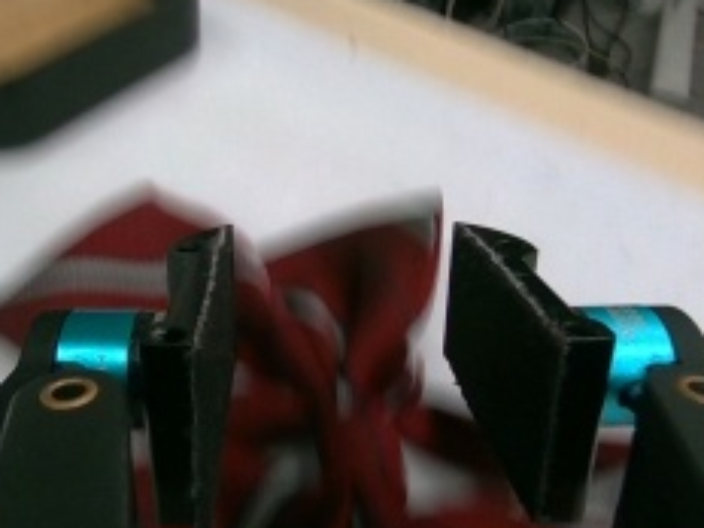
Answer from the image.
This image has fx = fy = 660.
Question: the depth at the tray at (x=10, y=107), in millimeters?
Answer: Estimated at 173 millimeters.

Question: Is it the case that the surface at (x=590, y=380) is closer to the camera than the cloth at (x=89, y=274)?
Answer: yes

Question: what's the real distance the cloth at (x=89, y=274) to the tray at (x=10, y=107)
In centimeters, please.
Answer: About 6.2 centimeters.

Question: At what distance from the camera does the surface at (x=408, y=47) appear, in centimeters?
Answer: That's 24.3 centimeters.

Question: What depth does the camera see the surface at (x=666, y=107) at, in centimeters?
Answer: Roughly 135.3 centimeters.

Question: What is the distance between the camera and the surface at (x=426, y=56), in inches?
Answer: It's about 9.4 inches away.

